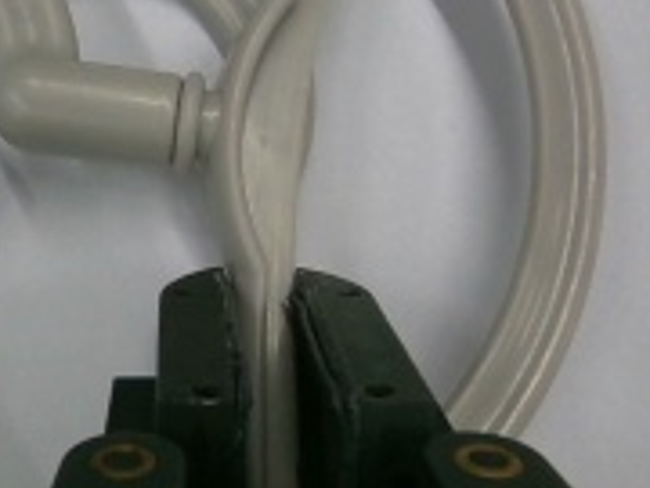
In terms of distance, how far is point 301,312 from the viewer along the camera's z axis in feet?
0.288

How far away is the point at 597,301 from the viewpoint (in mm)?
119

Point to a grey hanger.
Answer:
(269, 128)

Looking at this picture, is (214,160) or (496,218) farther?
(496,218)

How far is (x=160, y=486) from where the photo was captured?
63 mm

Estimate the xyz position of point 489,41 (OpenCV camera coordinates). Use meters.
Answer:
(0.024, -0.030, 0.127)

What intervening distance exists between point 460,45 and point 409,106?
0.042ft

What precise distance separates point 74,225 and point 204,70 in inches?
1.20

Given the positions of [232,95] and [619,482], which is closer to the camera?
[232,95]

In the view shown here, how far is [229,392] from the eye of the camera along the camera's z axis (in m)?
0.072

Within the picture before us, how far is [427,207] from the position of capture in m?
0.119

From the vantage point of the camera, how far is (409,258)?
4.58 inches

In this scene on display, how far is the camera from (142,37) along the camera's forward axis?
0.118m

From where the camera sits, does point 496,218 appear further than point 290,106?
Yes

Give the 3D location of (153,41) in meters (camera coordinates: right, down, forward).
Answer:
(-0.026, -0.031, 0.118)

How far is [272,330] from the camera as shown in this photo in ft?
0.293

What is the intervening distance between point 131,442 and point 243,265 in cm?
2.8

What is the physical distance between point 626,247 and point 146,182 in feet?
0.230
